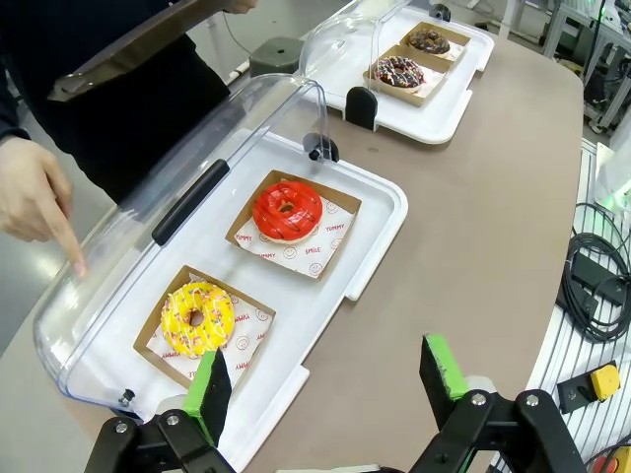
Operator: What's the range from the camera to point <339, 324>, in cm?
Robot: I'd say 43.2 centimeters.
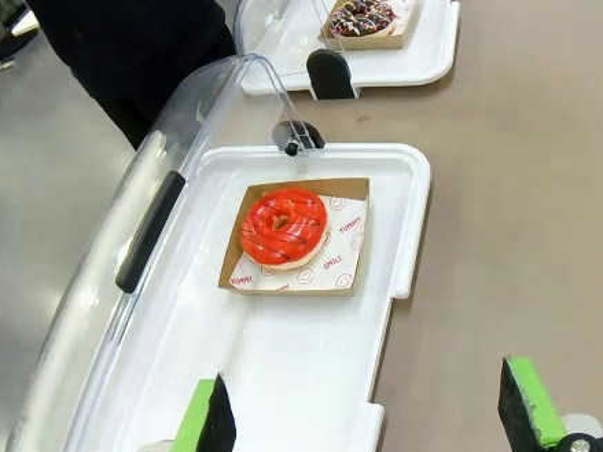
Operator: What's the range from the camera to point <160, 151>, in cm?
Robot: I'd say 40.9 centimeters.
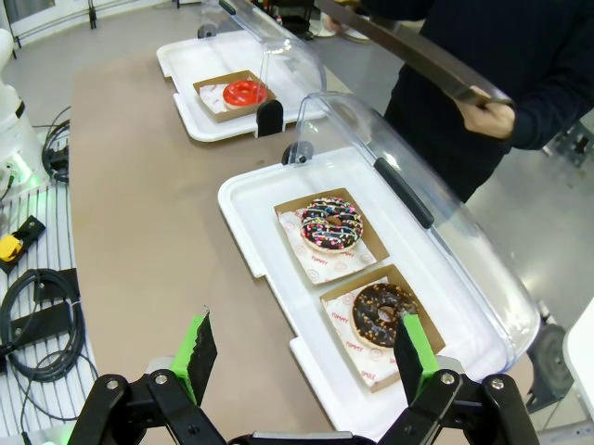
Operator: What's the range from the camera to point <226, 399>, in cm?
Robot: I'd say 37.6 centimeters.
